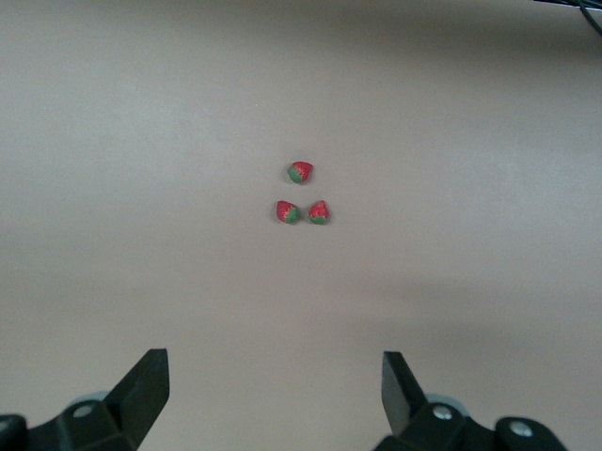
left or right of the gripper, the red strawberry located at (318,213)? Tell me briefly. Right, no doubt.
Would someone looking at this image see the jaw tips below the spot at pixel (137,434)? No.
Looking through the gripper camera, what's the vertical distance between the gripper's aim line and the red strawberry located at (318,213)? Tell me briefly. 3.3 cm up.
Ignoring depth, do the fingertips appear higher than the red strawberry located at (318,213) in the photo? No.
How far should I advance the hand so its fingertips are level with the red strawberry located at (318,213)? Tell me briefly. Approx. 40.8 cm.
